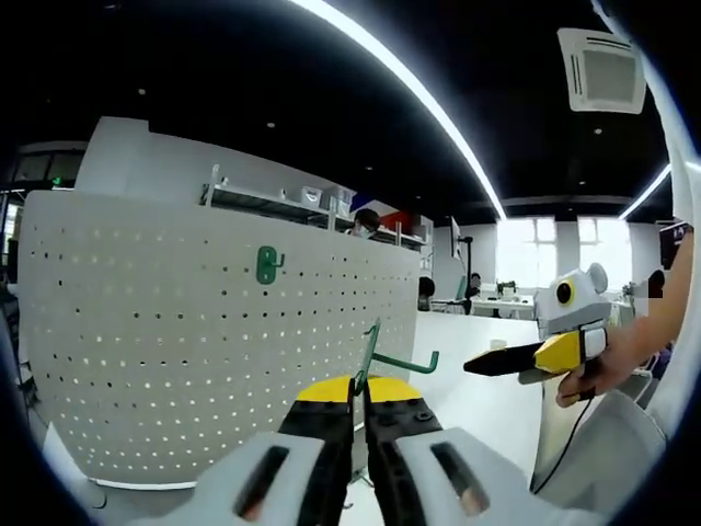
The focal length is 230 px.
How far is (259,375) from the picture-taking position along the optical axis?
250 millimetres

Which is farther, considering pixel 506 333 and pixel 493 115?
pixel 493 115

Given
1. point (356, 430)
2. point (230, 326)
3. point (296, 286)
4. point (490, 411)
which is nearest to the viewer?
point (230, 326)

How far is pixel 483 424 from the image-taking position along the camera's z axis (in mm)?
357

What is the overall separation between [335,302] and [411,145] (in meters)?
3.022

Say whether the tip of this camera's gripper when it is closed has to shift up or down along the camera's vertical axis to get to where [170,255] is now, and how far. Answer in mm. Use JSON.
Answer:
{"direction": "up", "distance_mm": 63}

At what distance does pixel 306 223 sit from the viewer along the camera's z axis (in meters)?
3.179

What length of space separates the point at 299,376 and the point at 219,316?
0.143m

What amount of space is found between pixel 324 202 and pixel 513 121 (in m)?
2.672

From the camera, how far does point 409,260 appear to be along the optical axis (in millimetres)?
496

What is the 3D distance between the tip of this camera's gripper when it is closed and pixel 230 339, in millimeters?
174

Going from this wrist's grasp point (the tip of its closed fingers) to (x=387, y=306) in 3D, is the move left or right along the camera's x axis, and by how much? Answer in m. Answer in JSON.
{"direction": "right", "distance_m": 0.066}

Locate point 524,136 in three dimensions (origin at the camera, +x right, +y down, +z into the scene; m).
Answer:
(2.270, -1.760, 2.089)

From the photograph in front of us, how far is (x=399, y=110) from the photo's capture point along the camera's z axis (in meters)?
2.057

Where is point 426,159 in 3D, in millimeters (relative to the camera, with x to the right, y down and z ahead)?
(1070, -1608, 3047)

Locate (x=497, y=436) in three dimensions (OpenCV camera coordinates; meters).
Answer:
(0.287, 0.337, 0.303)

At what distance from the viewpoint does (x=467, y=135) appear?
2.397 meters

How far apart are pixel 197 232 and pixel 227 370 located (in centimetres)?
15.8

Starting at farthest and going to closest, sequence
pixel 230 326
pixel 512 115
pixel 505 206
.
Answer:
pixel 505 206 → pixel 512 115 → pixel 230 326

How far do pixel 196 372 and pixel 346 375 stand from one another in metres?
0.243

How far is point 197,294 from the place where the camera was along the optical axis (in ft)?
0.657

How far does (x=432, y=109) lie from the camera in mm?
1696

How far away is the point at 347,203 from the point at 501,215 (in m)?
3.763

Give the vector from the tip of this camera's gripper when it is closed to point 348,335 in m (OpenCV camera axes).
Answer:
(-0.006, 0.059, 0.240)

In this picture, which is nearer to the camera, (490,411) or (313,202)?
(490,411)

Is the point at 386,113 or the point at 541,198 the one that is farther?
the point at 541,198

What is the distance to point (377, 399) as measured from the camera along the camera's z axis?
79mm
